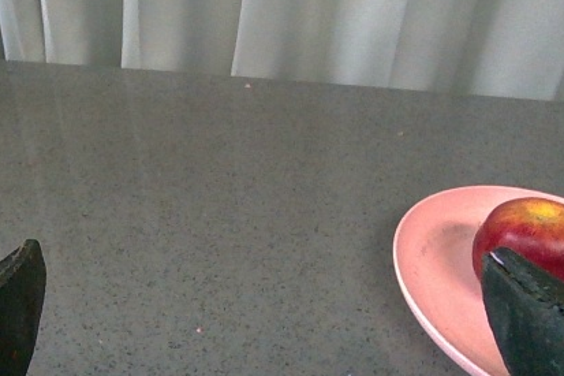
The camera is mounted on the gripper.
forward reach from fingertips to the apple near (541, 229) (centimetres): 21.2
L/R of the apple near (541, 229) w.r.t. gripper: right
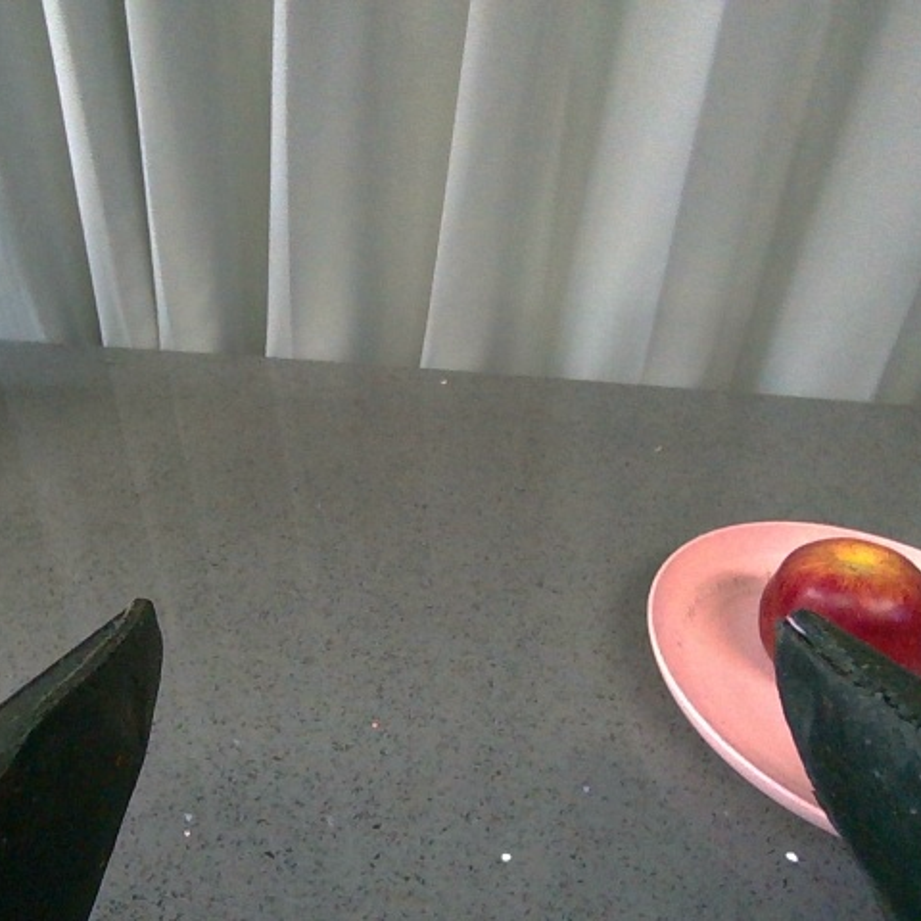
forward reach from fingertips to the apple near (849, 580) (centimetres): 21.5
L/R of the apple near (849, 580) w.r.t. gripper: right
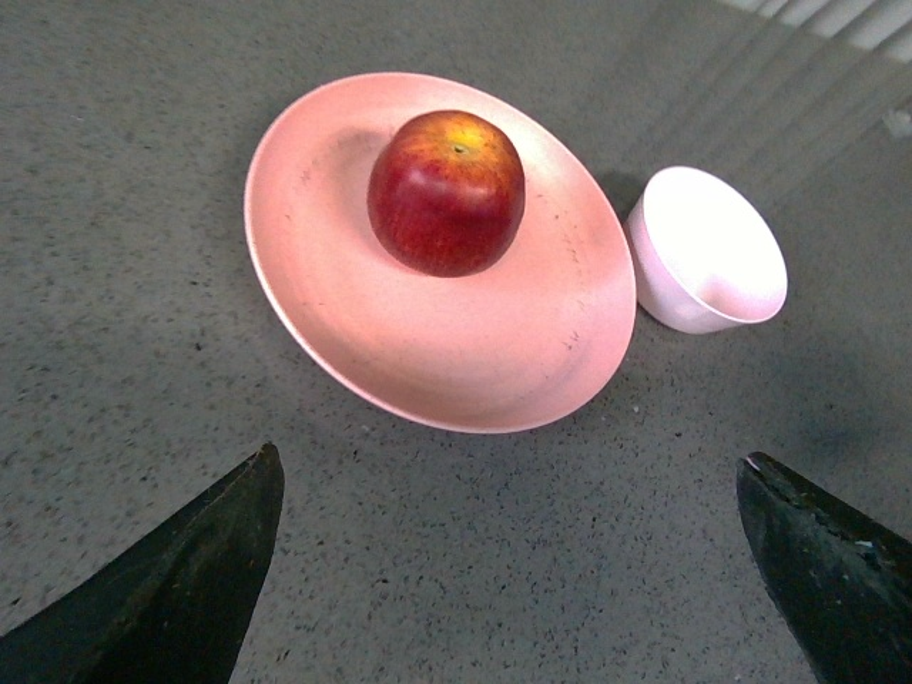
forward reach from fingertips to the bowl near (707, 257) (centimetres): 31.2
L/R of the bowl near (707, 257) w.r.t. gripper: right
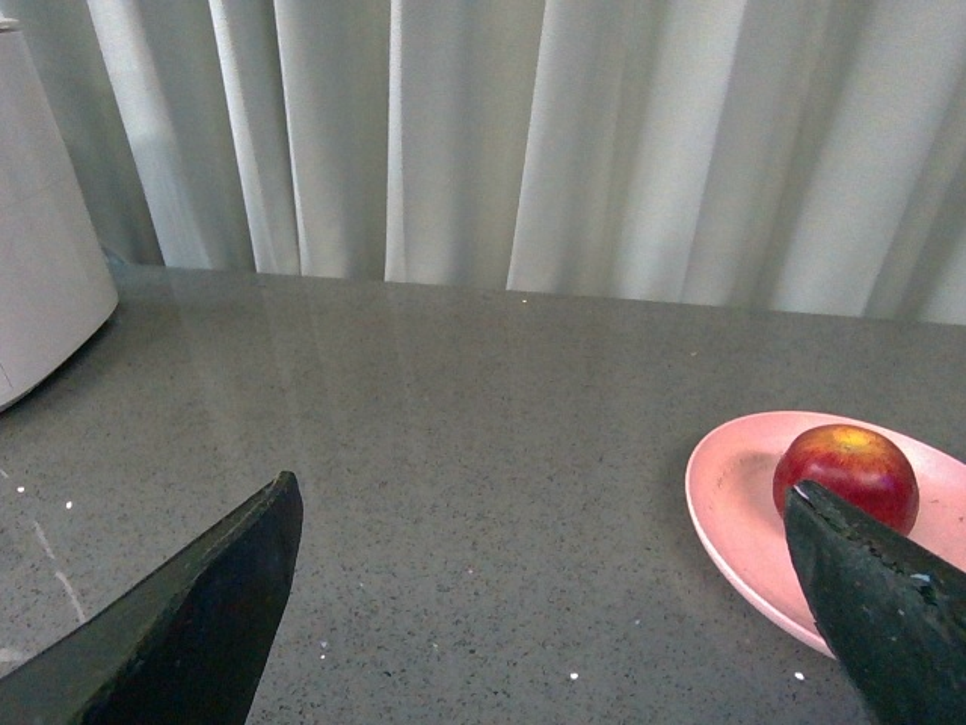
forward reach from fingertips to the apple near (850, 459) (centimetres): 21.2
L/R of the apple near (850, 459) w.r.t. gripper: right
